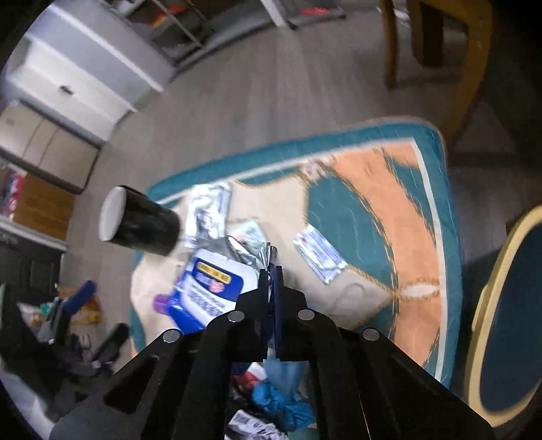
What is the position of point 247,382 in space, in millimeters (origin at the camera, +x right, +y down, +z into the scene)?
(-27, 169, 174)

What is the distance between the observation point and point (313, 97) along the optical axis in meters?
0.59

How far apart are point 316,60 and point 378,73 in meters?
0.28

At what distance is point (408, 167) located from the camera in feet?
0.61

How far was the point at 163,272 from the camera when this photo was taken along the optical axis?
0.31 metres

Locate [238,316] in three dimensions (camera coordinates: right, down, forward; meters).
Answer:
(-0.013, 0.038, 0.078)

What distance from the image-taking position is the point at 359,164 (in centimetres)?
21.6

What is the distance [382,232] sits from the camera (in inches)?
7.44

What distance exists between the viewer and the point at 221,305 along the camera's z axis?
0.15 m

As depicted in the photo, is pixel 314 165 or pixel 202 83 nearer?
pixel 314 165

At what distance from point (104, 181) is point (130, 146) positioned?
0.44 m

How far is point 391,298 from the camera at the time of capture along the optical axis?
0.549 feet

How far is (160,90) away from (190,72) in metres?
0.39

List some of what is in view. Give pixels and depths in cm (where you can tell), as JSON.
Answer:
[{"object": "round stool", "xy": [508, 314]}, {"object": "wipes pack", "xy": [210, 288], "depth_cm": 16.0}, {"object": "small silver sachet", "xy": [320, 259], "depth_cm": 21.2}, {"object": "crinkled silver foil wrapper", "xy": [267, 254], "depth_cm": 14.0}]

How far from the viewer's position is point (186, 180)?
0.34 m

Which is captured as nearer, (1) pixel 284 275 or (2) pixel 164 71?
(1) pixel 284 275

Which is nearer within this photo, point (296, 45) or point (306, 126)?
point (306, 126)

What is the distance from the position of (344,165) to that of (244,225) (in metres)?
0.14
